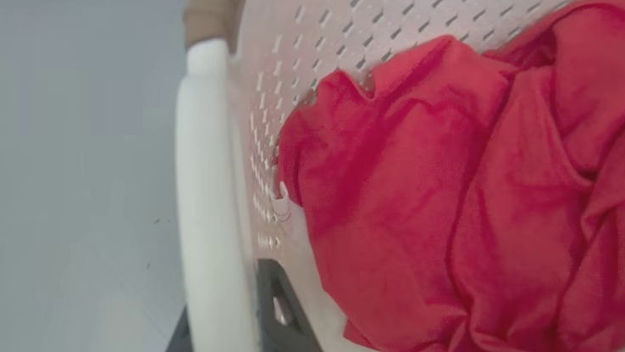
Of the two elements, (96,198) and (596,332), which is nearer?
(596,332)

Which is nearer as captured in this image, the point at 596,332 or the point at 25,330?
the point at 596,332

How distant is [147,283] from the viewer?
22.2 centimetres

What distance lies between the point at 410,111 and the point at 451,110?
0.019 m

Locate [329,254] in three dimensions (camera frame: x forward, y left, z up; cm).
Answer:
(21.0, -0.8, -3.9)

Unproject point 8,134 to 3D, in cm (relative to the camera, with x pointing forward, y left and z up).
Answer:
(21.8, 17.6, 2.5)

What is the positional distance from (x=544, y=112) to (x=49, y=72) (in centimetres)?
25.4

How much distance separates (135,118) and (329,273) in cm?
13.8

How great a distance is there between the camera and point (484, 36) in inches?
8.35

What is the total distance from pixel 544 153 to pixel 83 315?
0.247m

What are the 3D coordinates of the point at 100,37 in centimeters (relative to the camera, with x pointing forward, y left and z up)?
(22.8, 12.2, 8.0)

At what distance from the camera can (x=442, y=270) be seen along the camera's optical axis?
0.204 m

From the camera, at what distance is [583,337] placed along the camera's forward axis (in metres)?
0.172

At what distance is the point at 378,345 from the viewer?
20.5cm

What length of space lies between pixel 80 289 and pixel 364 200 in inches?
6.58

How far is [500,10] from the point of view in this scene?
196 mm

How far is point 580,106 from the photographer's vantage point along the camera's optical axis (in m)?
0.189

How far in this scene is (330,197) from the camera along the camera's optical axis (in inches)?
8.40

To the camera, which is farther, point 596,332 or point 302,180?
point 302,180

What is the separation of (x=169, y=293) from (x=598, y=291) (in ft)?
0.652

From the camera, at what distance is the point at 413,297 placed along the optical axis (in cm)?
19.8
